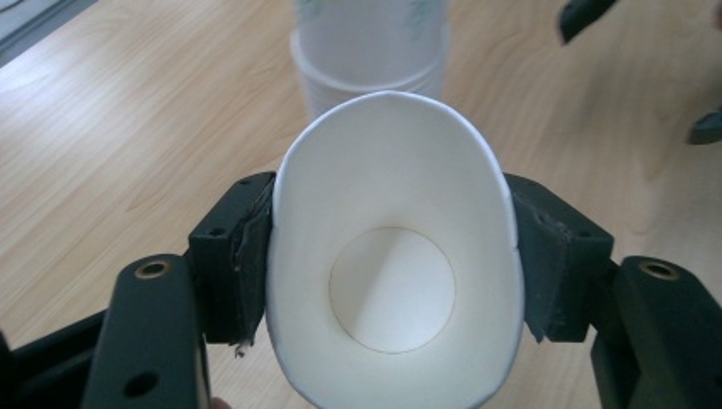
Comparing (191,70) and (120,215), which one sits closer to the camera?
(120,215)

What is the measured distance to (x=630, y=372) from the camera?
0.064 metres

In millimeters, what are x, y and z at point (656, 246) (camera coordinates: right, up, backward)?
(175, -25, -218)

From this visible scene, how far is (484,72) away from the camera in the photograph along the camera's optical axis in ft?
0.955

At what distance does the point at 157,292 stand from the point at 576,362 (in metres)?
0.205

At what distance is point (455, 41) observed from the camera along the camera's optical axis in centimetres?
30.9

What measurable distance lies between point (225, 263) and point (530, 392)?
0.180 metres

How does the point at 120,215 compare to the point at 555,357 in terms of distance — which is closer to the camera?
the point at 555,357

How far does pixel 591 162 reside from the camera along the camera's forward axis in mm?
247

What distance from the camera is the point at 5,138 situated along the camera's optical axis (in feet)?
0.931

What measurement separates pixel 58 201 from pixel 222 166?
0.377ft

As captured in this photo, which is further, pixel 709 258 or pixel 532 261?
pixel 709 258

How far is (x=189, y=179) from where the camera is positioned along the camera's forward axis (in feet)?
0.845

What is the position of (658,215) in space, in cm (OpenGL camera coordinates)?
(18.4, -0.7, -22.7)

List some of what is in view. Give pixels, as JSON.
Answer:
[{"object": "white paper cup", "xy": [392, 273]}]

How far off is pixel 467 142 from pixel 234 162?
0.676 ft

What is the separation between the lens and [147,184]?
0.844 ft

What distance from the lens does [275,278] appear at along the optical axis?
89mm
